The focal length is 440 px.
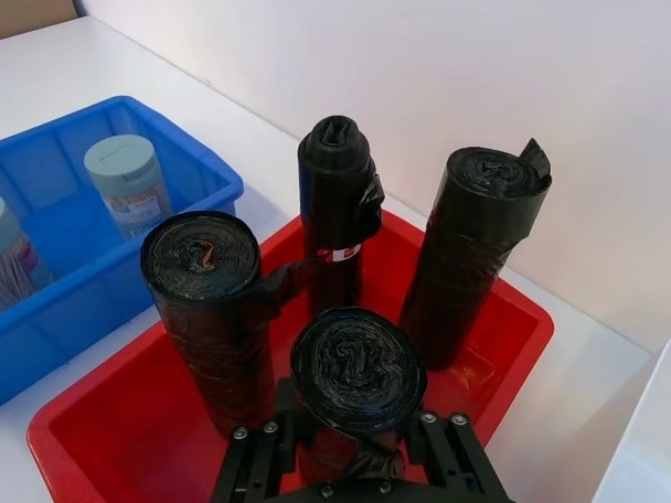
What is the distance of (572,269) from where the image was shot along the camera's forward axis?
340mm

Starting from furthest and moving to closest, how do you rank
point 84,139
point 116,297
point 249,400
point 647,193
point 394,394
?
point 84,139
point 116,297
point 647,193
point 249,400
point 394,394

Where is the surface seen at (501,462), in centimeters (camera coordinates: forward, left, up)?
(27.6, -10.7, -13.6)

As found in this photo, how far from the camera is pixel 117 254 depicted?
28.0 centimetres

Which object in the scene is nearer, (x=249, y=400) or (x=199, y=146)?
(x=249, y=400)

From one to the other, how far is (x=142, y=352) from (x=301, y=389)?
0.448 ft

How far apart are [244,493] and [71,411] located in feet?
0.473

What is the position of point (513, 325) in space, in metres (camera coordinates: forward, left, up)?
(0.277, -0.114, -0.048)

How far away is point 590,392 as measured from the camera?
12.17 inches

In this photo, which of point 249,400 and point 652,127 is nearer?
point 249,400

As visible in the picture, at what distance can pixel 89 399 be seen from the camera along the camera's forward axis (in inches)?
8.77

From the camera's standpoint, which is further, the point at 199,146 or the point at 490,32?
the point at 199,146

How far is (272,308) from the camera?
17.4cm

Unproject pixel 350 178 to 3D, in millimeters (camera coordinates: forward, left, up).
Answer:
(220, -8, 37)

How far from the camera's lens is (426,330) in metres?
0.276

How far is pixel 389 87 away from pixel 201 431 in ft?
0.965

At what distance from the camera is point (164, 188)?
0.351m

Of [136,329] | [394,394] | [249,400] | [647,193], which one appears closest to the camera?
[394,394]

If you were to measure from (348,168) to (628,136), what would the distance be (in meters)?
0.177

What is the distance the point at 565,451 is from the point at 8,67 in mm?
722

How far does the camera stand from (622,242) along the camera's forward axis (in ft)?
0.983

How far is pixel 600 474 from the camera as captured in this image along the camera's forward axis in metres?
0.169

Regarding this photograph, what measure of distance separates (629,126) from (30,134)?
434 mm
